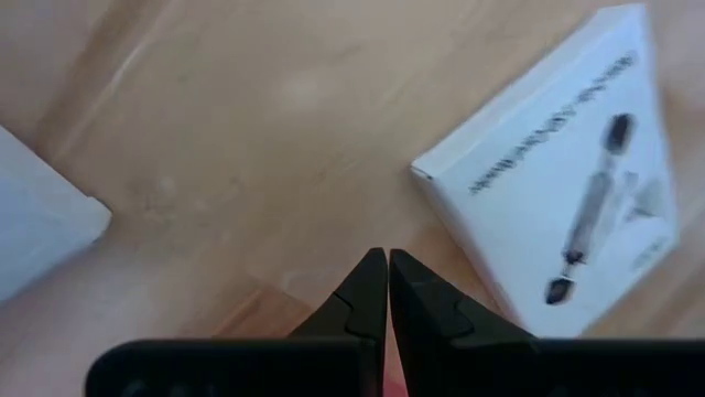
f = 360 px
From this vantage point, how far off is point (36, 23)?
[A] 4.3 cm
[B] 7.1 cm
B
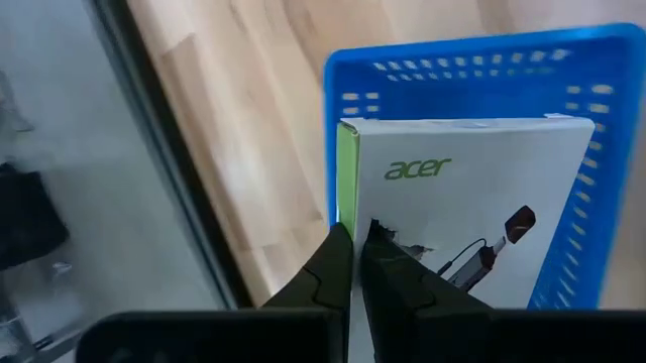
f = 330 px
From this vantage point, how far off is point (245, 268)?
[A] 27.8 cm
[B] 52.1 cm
A
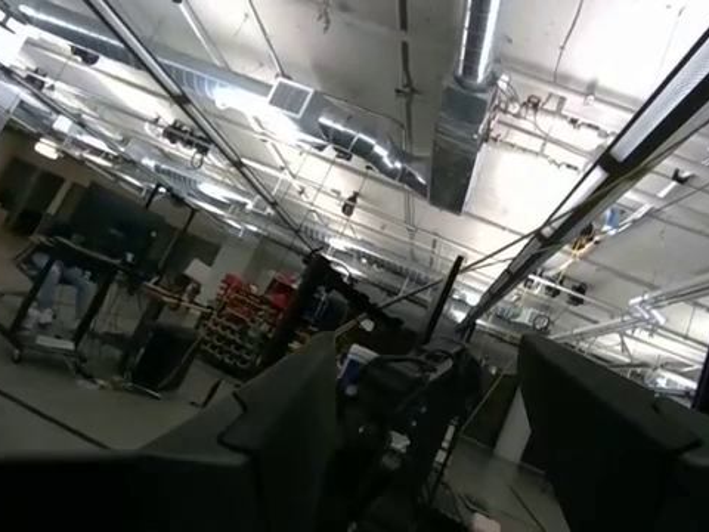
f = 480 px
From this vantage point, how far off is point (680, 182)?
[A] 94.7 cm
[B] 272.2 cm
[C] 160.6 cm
B
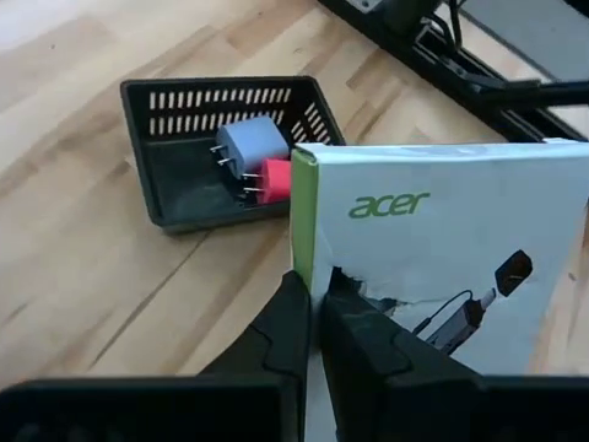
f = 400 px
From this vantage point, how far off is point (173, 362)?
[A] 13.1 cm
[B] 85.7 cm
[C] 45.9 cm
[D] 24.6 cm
D
